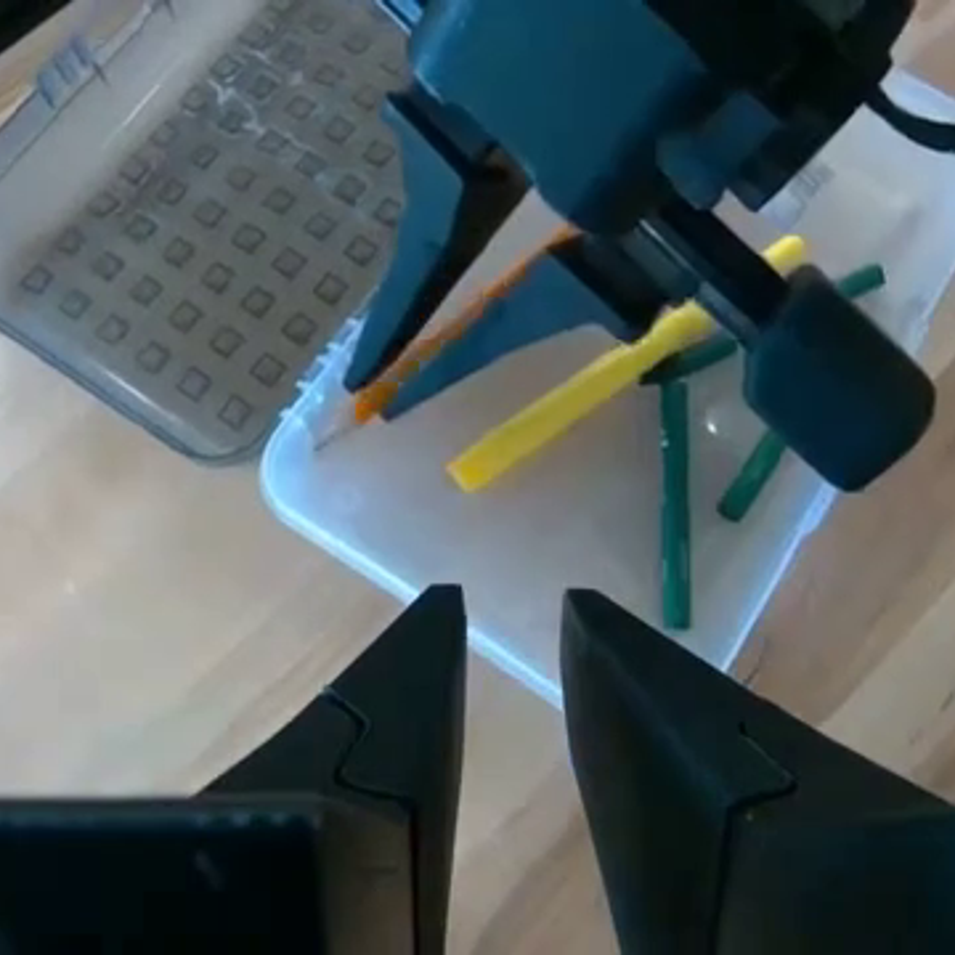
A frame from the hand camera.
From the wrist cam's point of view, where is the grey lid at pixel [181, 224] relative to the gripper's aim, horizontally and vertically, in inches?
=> left 4.0 / up 1.6
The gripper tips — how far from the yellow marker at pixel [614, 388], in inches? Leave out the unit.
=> 6.5
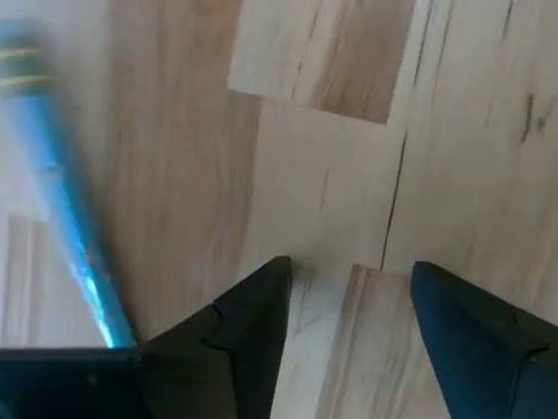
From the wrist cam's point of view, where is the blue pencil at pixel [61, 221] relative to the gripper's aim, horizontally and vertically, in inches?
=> left 3.0 / up 0.8
